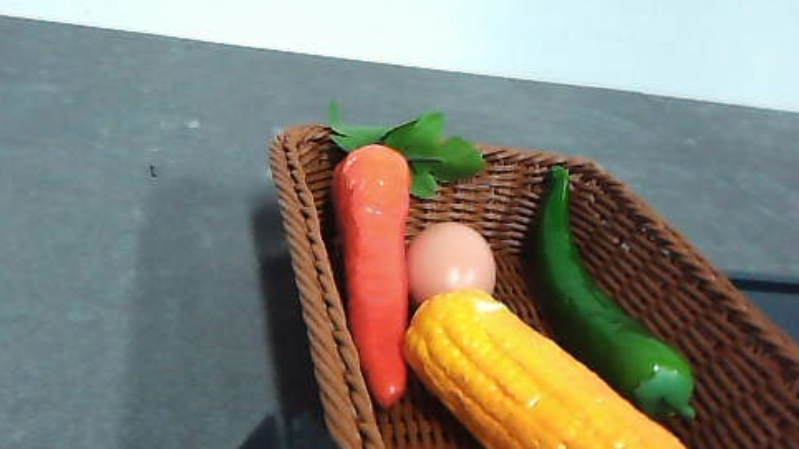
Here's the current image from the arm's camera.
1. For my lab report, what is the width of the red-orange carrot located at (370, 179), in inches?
1.1 inches
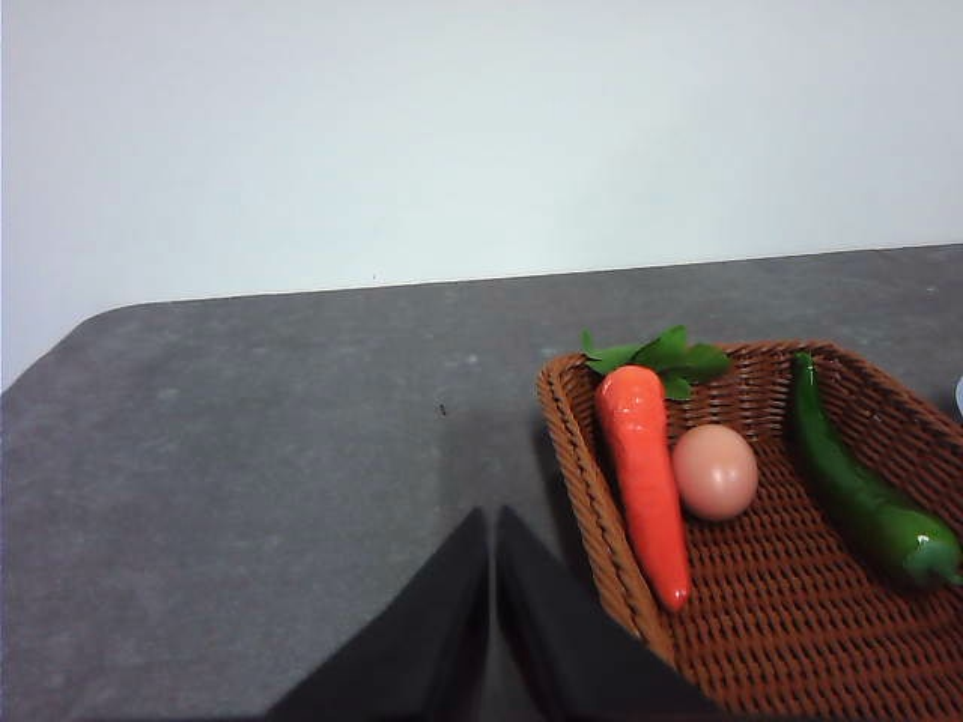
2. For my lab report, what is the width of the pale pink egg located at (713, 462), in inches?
1.6 inches
